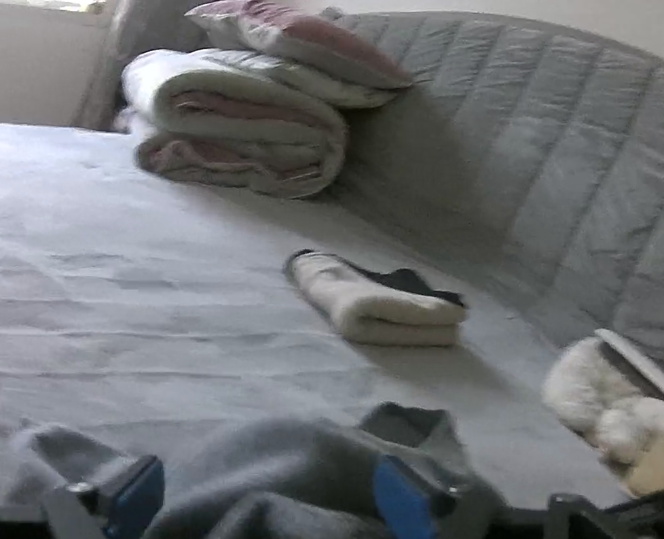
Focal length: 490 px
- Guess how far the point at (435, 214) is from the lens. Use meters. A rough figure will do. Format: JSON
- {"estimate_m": 1.02}
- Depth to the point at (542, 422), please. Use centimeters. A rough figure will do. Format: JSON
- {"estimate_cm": 50}
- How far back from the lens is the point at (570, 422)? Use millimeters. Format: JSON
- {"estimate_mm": 511}
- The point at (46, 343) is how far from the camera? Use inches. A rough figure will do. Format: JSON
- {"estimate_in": 13}
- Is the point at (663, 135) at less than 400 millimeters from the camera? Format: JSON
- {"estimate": false}
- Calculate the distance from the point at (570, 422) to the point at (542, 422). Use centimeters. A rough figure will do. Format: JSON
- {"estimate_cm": 4}
